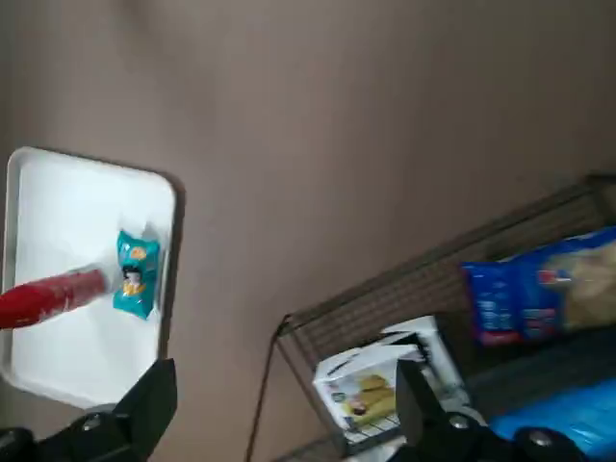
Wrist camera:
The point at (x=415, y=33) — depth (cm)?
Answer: That's 41.8 centimetres.
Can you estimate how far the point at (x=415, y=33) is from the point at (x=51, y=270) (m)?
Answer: Just about 0.602 metres.
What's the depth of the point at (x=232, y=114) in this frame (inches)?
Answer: Roughly 18.6 inches.
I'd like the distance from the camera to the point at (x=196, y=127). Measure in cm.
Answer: Looks like 48.4 centimetres.
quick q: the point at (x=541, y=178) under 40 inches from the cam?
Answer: Yes
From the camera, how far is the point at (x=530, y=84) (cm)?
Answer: The point at (x=530, y=84) sits about 40.3 centimetres away.
